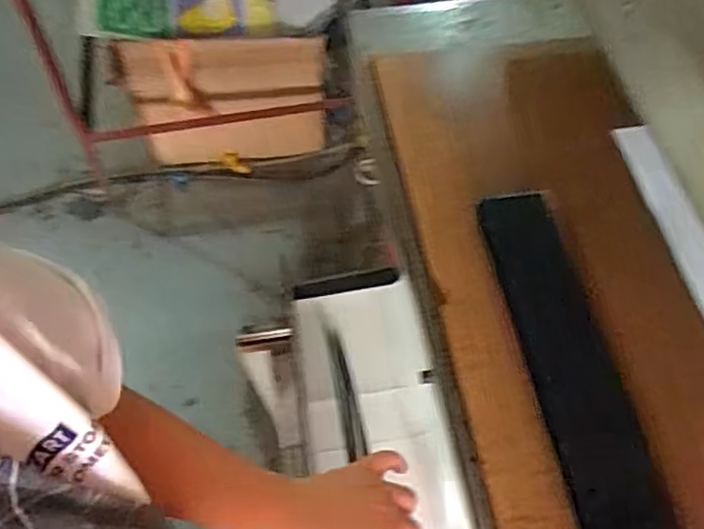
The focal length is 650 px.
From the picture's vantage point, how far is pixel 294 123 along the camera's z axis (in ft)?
5.683

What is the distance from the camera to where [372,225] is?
69.82 inches

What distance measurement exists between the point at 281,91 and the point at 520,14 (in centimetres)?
91.5

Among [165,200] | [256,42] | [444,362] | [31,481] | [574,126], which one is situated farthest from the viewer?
[165,200]

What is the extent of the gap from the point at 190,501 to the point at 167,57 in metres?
1.430

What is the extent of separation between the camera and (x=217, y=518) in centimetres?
46.0

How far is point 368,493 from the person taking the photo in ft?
1.575

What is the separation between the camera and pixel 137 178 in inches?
69.58

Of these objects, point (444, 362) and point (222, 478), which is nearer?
point (222, 478)

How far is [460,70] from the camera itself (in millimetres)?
847

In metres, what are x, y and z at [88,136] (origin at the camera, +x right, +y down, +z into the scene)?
(-0.686, -0.334, 1.683)

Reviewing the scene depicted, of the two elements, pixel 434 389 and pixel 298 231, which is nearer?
pixel 434 389

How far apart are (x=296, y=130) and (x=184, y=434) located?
137.6 cm

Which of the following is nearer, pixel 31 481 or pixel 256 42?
pixel 31 481

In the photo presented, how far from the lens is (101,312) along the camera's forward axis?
13.80 inches

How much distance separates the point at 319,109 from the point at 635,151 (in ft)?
3.585

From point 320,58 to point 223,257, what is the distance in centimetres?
57.3

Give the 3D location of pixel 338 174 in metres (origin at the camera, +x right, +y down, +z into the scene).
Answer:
(-0.039, -0.256, 1.839)

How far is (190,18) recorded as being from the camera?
1621 millimetres

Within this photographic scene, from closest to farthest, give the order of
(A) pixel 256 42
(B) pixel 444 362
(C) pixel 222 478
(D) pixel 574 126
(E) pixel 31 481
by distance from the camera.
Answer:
(E) pixel 31 481
(C) pixel 222 478
(B) pixel 444 362
(D) pixel 574 126
(A) pixel 256 42

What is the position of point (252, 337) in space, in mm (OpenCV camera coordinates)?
(-141, 103, 917)

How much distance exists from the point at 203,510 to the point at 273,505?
4.9cm

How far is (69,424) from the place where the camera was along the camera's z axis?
0.896 ft
